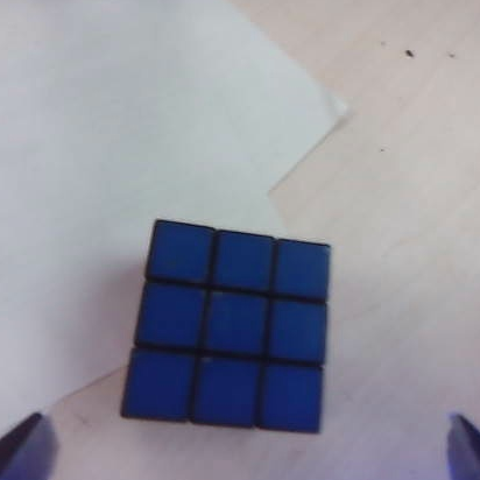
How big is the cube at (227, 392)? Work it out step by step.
Physical span ≈ 1.7 cm
Endpoints: (196, 389), (256, 395)
Span in pixels = √((256 − 196)² + (395 − 389)²) = 60 px
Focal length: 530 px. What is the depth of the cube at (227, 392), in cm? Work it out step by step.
Distance from the camera = focal length × physical span ÷ span in pixels = 530 × 1.7 ÷ 60 = 15.0 cm
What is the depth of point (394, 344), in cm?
22.4
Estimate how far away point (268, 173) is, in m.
0.233
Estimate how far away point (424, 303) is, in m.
0.232
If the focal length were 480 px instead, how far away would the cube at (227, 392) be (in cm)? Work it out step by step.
Distance from the camera = focal length × physical span ÷ span in pixels = 480 × 1.7 ÷ 60 = 13.6 cm
